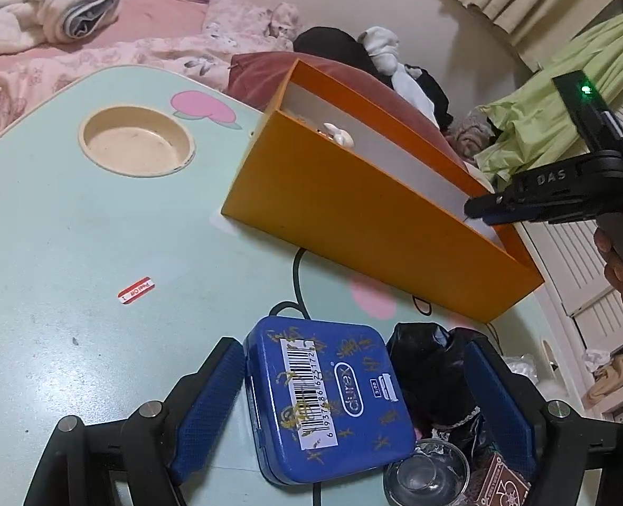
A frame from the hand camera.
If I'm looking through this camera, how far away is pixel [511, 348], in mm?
252 millimetres
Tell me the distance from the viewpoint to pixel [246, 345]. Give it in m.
0.125 metres
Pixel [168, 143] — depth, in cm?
19.1 centimetres
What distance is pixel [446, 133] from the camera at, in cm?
119.9 centimetres
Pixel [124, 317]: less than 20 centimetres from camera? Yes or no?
yes
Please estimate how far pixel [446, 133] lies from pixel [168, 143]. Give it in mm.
1272 millimetres
